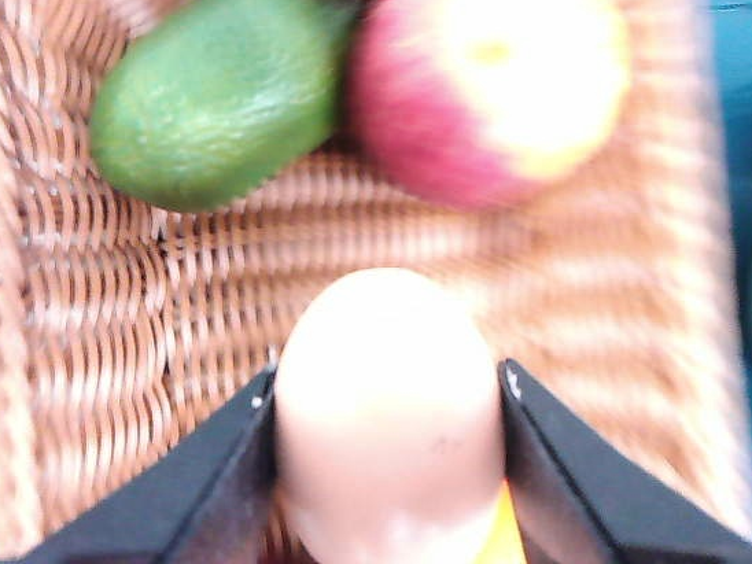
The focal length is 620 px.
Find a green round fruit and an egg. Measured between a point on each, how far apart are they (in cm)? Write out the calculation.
Green round fruit: pixel (222, 94), depth ≈ 17.4 cm
Egg: pixel (391, 453), depth ≈ 9.9 cm
Difference in the image plane ≈ 8.8 cm
Depth difference = 17.4 - 9.9 = 7.5 cm
Total distance = √(difference in the image plane² + depth difference²) = √(8.8² + 7.5²) = 11.6 cm
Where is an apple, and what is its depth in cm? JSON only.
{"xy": [489, 80], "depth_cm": 16.7}
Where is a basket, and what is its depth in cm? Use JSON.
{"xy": [128, 313], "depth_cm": 20.4}
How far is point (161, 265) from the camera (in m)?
0.217
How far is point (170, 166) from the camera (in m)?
0.178
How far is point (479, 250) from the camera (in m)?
0.234
